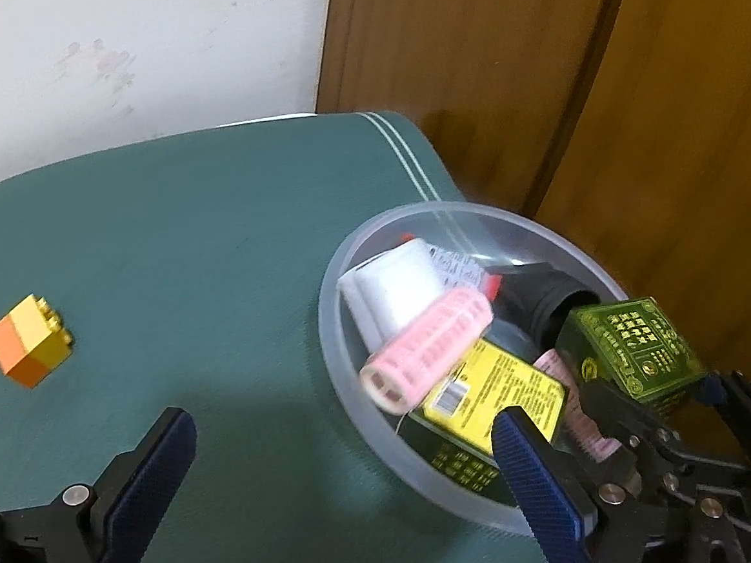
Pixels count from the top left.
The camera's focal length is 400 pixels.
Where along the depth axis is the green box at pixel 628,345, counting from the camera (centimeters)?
16.1 cm.

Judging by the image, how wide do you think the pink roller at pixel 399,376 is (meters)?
0.025 m.

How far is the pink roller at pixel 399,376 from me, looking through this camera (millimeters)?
142 mm.

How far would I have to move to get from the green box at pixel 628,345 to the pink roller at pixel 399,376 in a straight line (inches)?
4.8 in.

